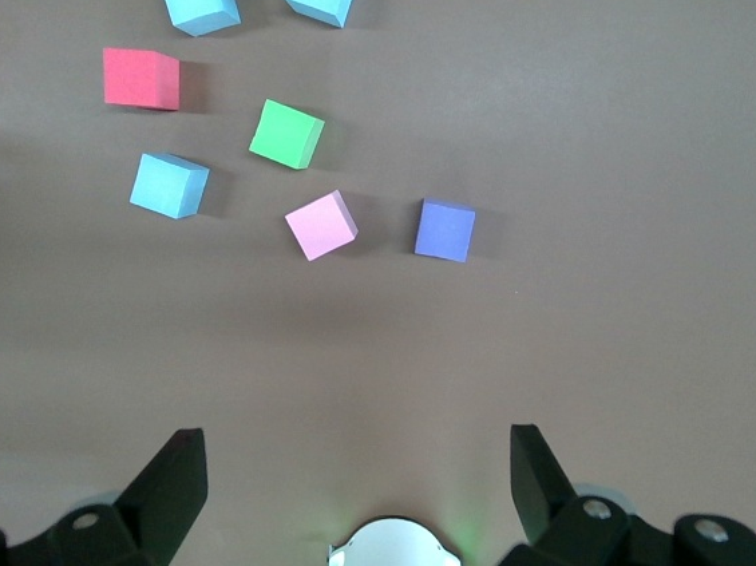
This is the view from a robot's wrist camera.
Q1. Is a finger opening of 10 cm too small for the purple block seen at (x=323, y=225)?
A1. no

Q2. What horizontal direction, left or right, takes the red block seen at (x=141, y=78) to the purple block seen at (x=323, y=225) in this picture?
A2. right

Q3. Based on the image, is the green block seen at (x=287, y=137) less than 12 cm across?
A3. yes

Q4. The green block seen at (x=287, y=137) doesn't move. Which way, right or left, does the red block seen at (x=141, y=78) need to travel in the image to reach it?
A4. right

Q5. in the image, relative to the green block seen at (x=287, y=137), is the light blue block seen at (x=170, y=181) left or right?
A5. left

